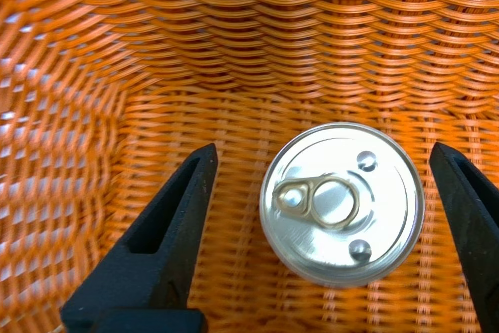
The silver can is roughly 0.069m across.
